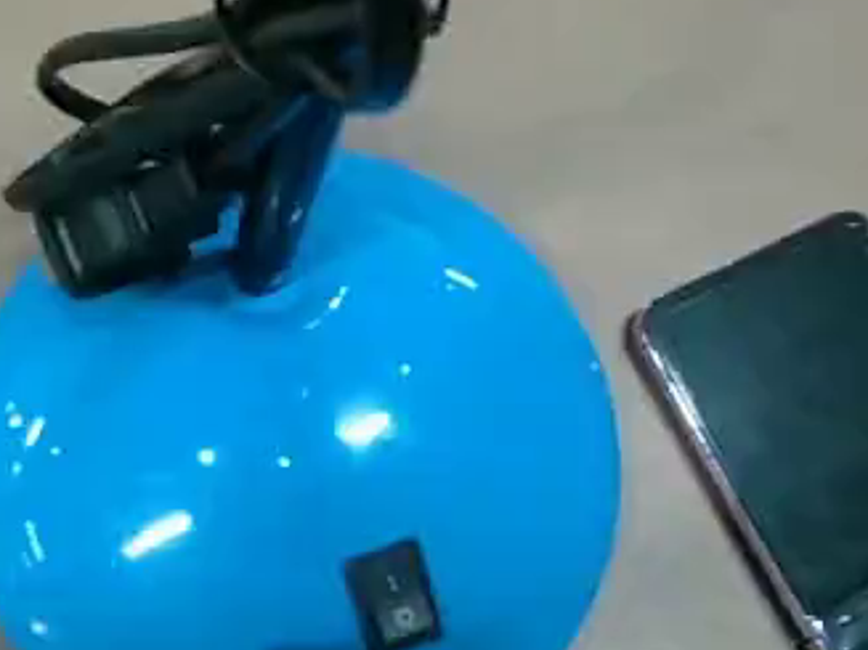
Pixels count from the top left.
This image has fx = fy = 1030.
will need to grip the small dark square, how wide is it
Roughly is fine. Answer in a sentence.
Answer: I'd say 13 millimeters.
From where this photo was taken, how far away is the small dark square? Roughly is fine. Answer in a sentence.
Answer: It's 184 millimeters away.
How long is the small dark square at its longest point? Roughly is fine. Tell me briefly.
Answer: 19 millimeters or so.
